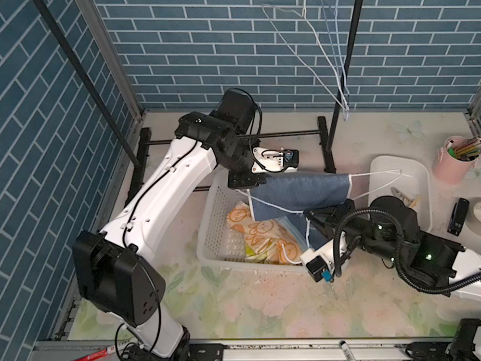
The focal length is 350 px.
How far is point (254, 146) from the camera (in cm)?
72.1
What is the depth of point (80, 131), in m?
0.94
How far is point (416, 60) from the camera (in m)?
1.11
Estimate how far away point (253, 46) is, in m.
1.07
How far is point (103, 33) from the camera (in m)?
1.01
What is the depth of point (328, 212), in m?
0.70
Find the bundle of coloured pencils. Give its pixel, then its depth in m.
(473, 146), 0.940 m
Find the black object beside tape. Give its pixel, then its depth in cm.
(460, 207), 96.8 cm
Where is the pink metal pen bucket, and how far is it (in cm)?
(451, 170), 101.8 cm
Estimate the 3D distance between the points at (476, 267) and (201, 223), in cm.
59.5
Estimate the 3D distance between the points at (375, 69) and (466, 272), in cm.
73.2
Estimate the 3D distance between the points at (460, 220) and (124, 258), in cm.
83.3
